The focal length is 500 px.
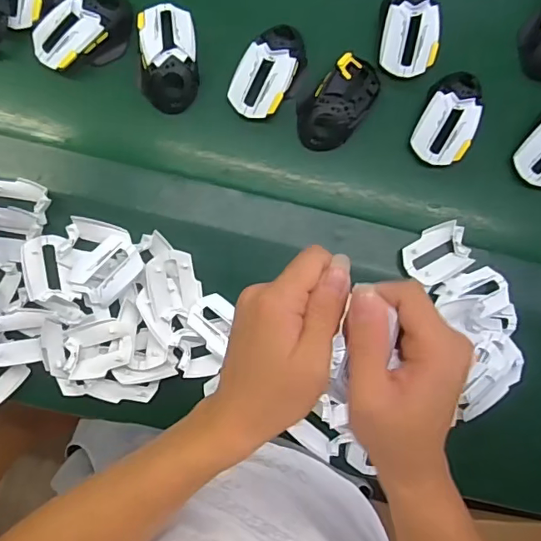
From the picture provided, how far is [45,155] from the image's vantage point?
22.66 inches

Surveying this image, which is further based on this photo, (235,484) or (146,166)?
(146,166)

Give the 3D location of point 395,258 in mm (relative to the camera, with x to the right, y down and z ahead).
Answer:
(147, -13, 613)

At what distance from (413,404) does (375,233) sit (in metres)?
0.372

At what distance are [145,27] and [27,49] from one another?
138 millimetres

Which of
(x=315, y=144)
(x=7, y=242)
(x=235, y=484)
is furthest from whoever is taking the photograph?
(x=315, y=144)

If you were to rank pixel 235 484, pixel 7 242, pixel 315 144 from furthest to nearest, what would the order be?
pixel 315 144 > pixel 7 242 > pixel 235 484

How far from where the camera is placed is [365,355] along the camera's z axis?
27.8 centimetres

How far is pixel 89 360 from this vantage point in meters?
0.556

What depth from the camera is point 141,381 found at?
562mm

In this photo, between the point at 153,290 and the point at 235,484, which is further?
the point at 153,290

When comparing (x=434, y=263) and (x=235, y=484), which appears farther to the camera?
(x=434, y=263)

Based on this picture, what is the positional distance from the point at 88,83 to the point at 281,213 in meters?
0.271

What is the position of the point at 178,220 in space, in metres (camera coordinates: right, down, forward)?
(-0.109, -0.057, 0.586)

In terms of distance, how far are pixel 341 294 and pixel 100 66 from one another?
0.457 meters

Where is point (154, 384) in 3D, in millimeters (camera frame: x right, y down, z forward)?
(-137, 134, 576)

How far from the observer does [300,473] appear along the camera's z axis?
47.2 cm

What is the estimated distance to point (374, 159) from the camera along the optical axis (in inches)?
24.74

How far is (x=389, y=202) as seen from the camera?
627 millimetres

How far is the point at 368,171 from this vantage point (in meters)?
0.627

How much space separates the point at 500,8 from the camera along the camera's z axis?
660 mm

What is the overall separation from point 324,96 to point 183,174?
0.605 ft

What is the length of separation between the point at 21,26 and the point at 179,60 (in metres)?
0.184
